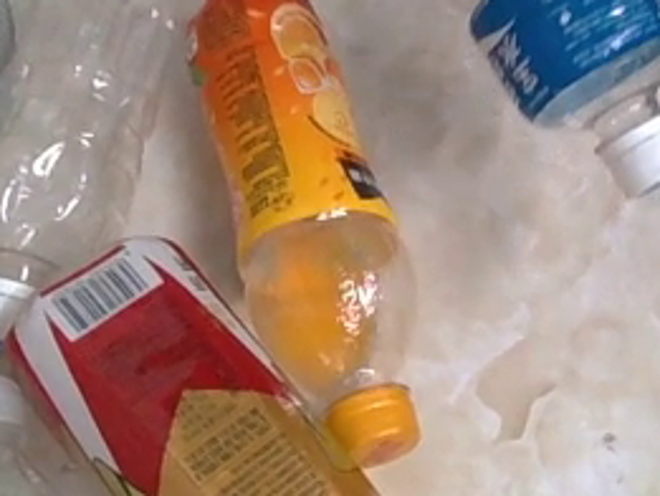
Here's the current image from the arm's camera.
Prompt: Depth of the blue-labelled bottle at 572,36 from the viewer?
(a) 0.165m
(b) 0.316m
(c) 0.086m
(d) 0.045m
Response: b

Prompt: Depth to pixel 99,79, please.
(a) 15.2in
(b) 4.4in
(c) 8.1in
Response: a

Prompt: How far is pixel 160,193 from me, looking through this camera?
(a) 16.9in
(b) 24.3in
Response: a

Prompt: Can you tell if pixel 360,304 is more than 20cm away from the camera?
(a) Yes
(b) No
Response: a

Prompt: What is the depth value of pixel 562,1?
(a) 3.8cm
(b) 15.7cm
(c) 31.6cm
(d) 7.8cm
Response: c

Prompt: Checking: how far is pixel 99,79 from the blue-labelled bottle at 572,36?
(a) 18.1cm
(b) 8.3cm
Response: a

